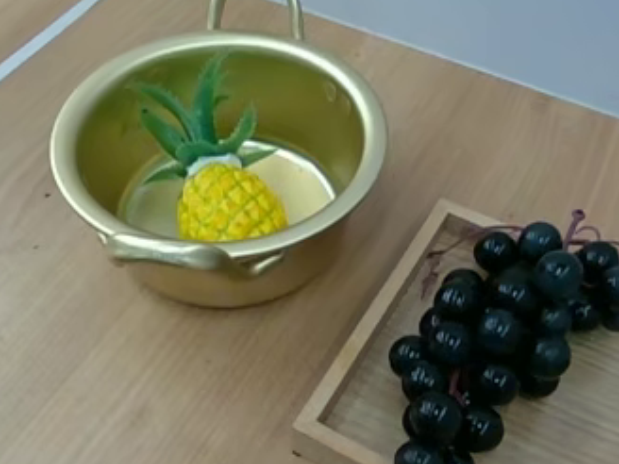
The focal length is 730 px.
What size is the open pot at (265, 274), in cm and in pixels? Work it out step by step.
Physical size ≈ 16.0 cm
Edges: (141, 47), (320, 271)
Apparent size = √((320 - 141)² + (271 - 47)²) = 287 px
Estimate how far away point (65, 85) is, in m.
0.49
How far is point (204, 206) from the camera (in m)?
0.35
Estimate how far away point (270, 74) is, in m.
0.42
